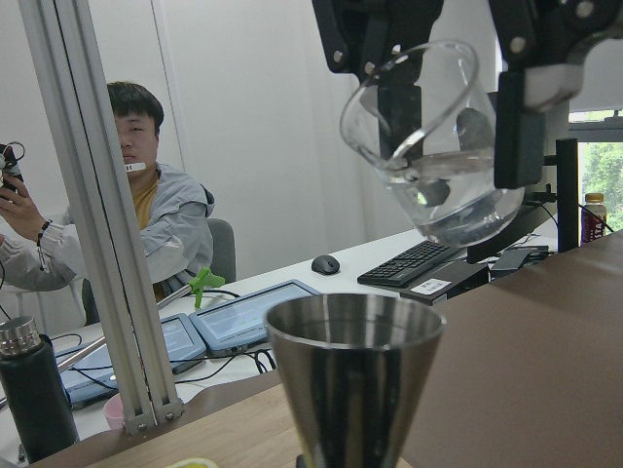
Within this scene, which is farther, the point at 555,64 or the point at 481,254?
the point at 481,254

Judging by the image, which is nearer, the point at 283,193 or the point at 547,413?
the point at 547,413

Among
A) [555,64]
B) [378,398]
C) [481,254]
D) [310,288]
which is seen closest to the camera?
[555,64]

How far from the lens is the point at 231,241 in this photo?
5.460 ft

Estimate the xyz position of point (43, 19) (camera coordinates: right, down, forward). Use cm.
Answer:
(-26.2, -21.2, 43.9)

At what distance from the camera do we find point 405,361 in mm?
228

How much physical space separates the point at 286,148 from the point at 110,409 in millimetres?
2199

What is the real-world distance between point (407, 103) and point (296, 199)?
2.637 metres

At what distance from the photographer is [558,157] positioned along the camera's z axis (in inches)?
37.88

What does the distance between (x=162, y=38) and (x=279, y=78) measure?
670mm

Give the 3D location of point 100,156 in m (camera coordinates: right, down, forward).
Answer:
(-0.224, -0.085, 0.480)

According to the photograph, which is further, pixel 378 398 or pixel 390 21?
pixel 378 398

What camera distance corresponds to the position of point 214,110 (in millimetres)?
2460

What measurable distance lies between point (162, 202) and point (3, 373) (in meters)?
0.705

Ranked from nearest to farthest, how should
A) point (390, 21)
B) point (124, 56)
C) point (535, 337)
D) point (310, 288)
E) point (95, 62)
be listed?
point (390, 21)
point (95, 62)
point (535, 337)
point (310, 288)
point (124, 56)

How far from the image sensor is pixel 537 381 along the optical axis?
1.797ft

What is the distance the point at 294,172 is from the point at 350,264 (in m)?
1.493

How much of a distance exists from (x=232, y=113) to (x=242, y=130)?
0.107 metres

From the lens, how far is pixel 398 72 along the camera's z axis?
0.531ft

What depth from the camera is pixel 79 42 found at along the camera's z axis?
0.456m

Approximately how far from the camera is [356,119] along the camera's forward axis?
0.567ft

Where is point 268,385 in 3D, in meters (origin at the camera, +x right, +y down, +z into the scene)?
(-0.059, 0.199, 0.607)

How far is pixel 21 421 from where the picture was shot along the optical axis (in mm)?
625
